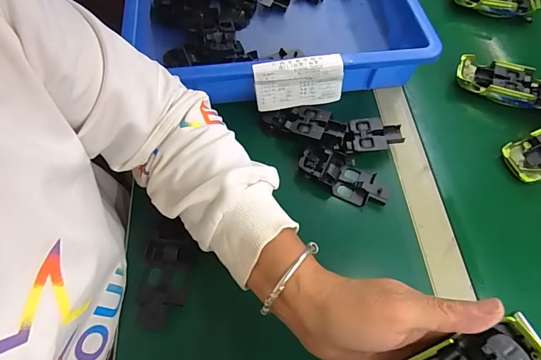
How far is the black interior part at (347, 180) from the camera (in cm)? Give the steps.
Endpoints: (302, 153), (386, 203)
Real span ~ 11.0 cm
Span in the image = sqrt((386 - 302)**2 + (203 - 153)**2) = 98 px
Focal length ~ 370 px
Distance = focal length * real span / span in the image = 370 * 11.0 / 98 = 41.5 cm
